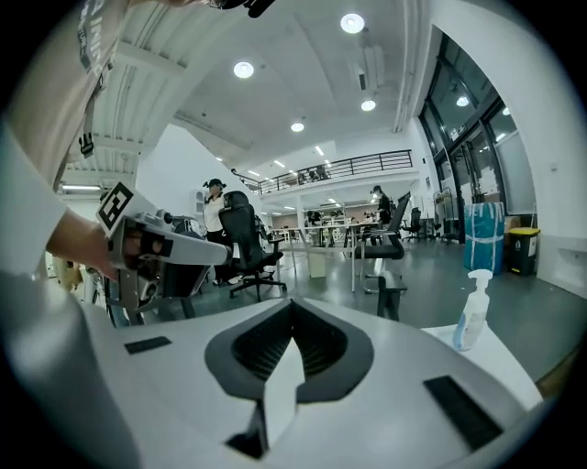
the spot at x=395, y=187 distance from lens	5.38 m
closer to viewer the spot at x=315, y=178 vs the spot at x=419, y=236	The spot at x=419, y=236
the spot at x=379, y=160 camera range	5.01 m
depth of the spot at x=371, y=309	1.05 m
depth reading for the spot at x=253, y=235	1.33 m
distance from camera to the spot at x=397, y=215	1.26 m
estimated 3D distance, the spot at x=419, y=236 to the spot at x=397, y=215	4.55 m
